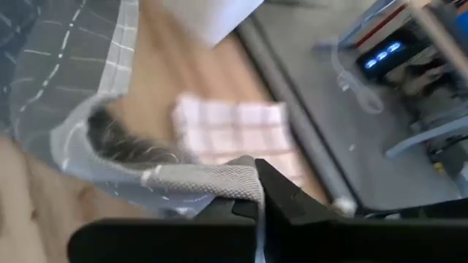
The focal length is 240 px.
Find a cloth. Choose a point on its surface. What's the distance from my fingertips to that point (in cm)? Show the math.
Where the fingertips would meet: at (256, 172), depth ~ 10.9 cm
Cloth: at (224, 130), depth ~ 43.7 cm
Ahead = object depth - fingertip depth = 43.7 - 10.9 = 32.8 cm
Right of the fingertips ~ -2.6 cm
Down from the fingertips ~ -2.1 cm
Distance = sqrt(ahead**2 + right**2 + down**2) = sqrt(32.8**2 + (-2.6)**2 + (-2.1)**2) = 33.0 cm
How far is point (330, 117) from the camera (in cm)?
212.0
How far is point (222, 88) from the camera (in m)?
0.51
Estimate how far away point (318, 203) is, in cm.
6.6
